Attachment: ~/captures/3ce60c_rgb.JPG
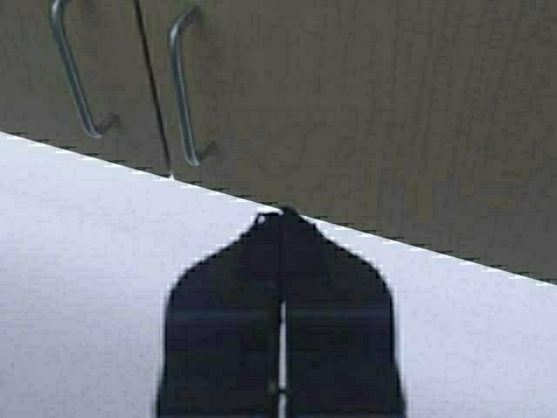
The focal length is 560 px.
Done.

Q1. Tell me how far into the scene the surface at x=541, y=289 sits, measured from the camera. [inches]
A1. 27.4

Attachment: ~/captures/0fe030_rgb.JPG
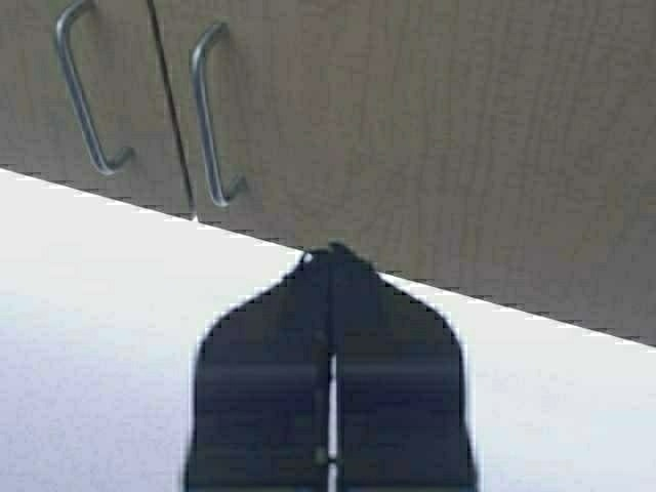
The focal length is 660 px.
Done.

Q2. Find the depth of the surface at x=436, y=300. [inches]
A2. 28.2

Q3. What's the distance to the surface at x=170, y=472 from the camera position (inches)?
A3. 22.7

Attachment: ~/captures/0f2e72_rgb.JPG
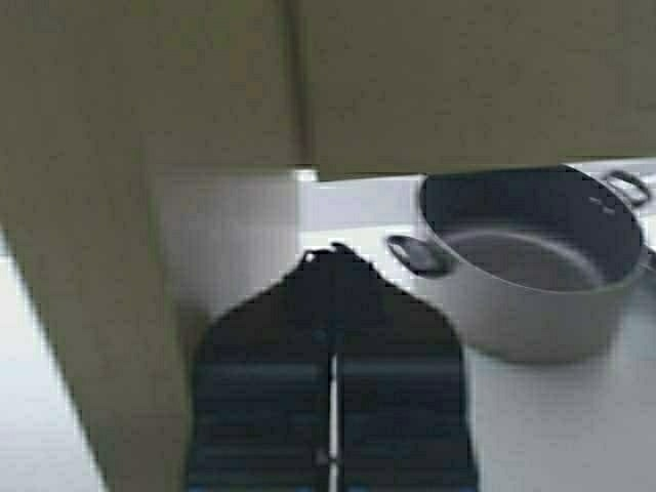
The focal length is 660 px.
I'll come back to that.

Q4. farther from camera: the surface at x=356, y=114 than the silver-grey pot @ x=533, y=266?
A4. no

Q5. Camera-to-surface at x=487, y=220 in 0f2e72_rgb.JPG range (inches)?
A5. 37.5

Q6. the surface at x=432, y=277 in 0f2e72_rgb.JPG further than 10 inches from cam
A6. yes

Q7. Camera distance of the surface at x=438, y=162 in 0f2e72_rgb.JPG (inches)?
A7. 22.5

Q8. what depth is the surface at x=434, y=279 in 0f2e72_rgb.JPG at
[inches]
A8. 31.5

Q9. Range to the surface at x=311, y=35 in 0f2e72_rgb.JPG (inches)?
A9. 19.1

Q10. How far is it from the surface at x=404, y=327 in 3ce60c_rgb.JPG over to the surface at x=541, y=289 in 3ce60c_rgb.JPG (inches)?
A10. 7.4

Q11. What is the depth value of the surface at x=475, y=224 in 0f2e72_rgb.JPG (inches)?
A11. 37.3

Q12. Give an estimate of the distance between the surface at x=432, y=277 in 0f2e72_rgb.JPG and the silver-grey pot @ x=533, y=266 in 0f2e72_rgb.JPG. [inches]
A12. 8.0

